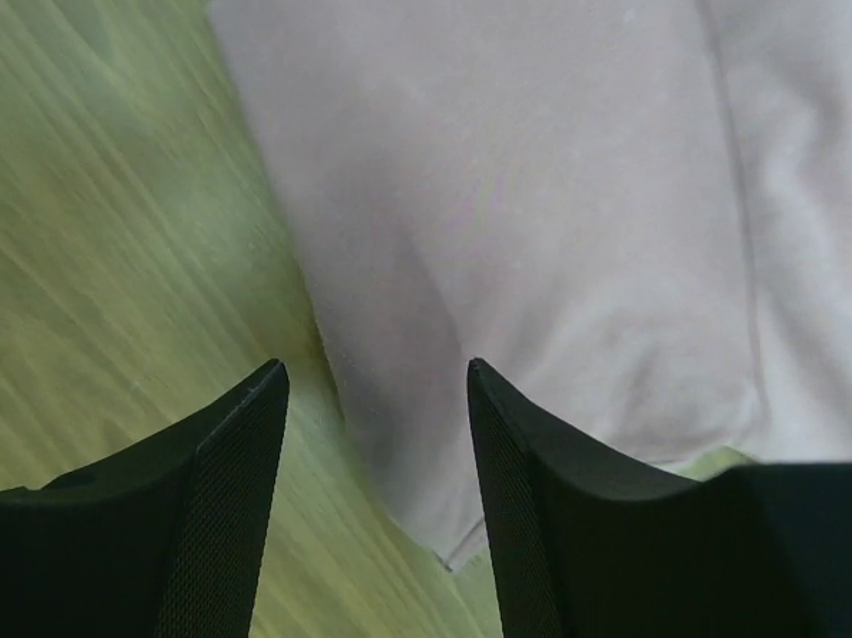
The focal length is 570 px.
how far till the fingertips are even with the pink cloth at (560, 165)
around 49 mm

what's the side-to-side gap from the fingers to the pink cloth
right 52 mm

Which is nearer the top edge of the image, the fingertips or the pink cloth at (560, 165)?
the pink cloth at (560, 165)

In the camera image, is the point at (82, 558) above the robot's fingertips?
no

